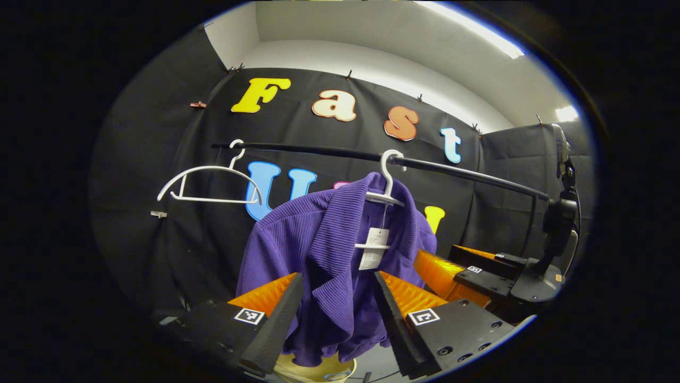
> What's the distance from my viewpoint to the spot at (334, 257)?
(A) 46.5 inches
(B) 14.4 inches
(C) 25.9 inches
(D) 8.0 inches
D
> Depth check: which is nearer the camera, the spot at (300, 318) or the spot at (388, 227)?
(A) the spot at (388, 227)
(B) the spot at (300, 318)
B
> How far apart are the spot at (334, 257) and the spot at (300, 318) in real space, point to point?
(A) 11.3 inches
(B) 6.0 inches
B
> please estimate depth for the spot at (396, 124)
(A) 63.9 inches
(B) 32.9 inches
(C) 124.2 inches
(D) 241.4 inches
B
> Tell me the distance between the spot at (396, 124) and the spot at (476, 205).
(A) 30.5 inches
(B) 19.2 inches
A
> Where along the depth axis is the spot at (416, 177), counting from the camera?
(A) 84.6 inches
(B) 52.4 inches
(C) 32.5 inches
C
